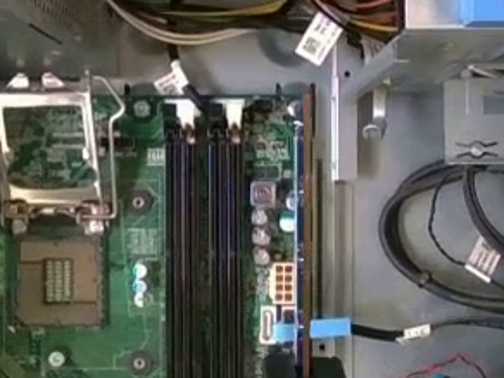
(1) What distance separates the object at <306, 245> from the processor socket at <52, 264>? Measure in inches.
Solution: Roughly 4.6 inches.
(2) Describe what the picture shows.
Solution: A green circuit board with a square socket, a raised metal frame and long dark slots sits in a grey metal case with cables around it.
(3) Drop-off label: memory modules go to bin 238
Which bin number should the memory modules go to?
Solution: Bin 238
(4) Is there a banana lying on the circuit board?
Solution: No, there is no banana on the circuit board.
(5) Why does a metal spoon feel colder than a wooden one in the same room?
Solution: Metal conducts heat away from your hand faster than wood does.
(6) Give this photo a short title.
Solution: Inside an open computer case
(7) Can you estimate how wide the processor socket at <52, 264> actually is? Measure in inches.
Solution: Roughly 1.6 inches.
